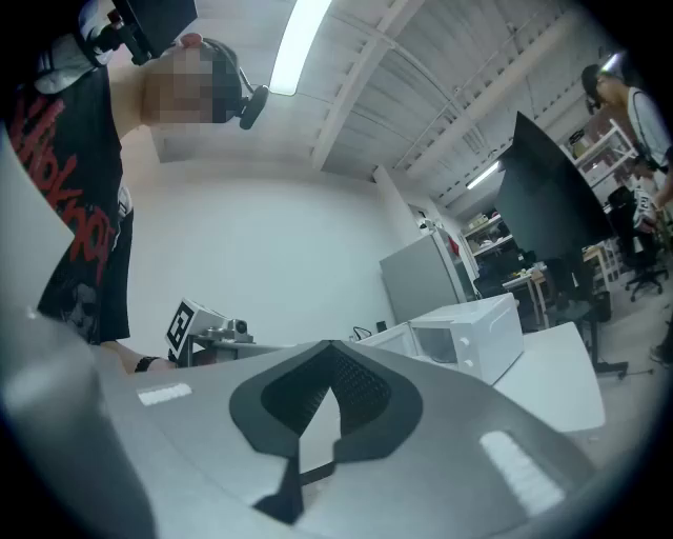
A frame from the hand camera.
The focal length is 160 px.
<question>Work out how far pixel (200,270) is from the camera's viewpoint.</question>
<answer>87.1 centimeters</answer>
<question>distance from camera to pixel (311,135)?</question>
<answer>143.2 centimeters</answer>
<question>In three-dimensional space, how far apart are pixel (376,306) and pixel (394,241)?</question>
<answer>83.1 centimeters</answer>
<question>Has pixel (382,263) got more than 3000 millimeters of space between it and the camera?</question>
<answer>no</answer>
